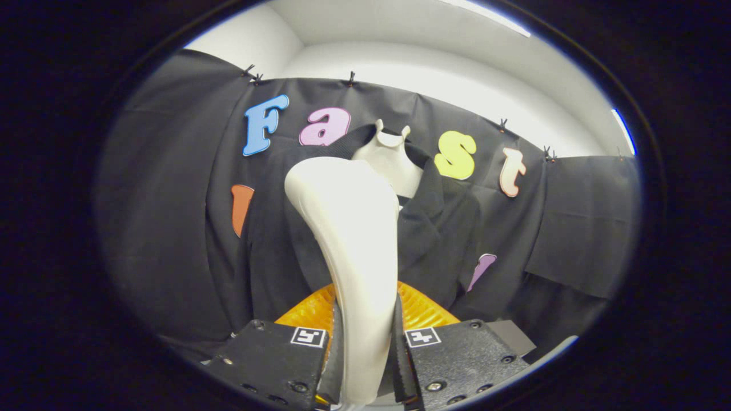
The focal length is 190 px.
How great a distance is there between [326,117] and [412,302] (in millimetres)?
786

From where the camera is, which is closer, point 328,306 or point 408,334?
point 408,334

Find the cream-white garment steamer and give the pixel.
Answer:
(351,228)

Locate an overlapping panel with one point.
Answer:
(582, 228)

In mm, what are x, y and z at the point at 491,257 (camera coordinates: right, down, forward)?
(528, 222, 678)

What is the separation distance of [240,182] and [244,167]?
3.23 inches

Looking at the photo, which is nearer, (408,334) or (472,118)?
(408,334)

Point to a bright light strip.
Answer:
(491,17)

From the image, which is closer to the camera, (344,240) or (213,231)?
(344,240)

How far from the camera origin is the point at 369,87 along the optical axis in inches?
24.38

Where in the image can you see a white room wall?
[457,74]

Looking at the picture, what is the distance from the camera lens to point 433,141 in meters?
0.61

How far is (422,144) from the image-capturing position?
609 millimetres

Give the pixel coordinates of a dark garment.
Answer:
(440,228)

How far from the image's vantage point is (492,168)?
61.6cm

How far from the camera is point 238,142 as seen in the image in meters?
0.66

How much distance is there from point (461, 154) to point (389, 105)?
346 millimetres

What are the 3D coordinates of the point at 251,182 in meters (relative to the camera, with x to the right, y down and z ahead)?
(-0.515, -0.152, 0.682)

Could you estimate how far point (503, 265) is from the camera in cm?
69.7

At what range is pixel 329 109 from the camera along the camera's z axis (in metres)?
0.65

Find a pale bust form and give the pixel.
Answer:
(391, 157)

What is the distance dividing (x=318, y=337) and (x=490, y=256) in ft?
2.74

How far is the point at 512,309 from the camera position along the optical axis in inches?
26.81
